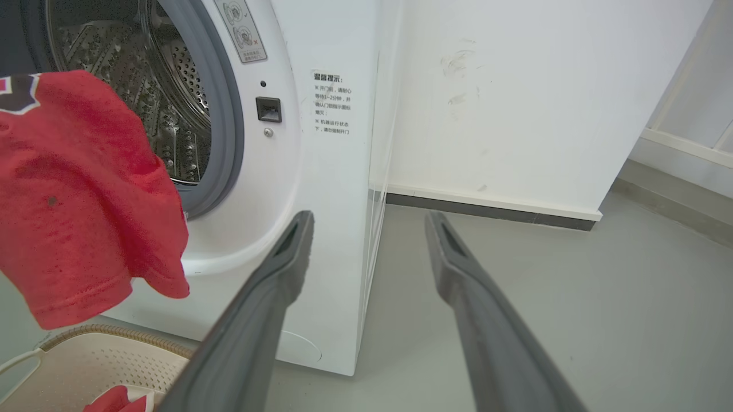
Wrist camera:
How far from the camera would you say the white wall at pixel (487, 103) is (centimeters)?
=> 76.1 cm
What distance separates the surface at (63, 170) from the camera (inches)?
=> 6.7 in
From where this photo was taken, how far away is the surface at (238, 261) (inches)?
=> 14.3 in
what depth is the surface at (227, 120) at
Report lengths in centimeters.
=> 27.0 cm
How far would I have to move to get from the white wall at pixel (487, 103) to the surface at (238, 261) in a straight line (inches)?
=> 28.4 in
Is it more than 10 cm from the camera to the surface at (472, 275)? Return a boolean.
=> False
